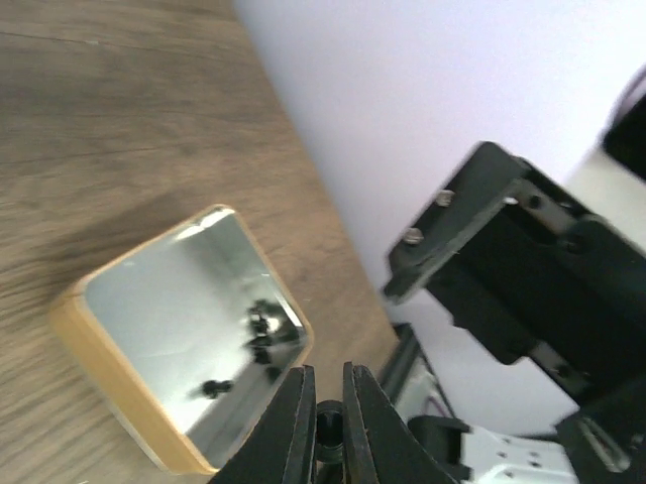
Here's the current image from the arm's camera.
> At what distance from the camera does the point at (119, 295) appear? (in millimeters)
339 millimeters.
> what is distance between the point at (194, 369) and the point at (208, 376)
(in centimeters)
1.7 centimeters.
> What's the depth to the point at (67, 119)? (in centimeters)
35.9 centimeters.
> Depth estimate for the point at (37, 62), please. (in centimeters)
35.7 centimeters.
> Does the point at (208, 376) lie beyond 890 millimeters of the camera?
Nope.
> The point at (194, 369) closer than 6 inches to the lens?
Nope.
